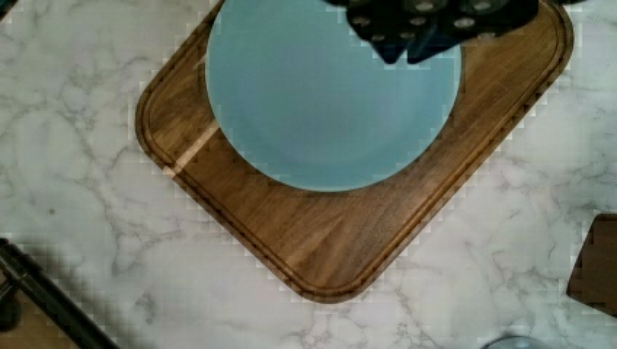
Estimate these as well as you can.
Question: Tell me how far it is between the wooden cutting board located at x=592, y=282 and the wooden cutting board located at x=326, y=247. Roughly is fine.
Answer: Around 248 millimeters, point to point.

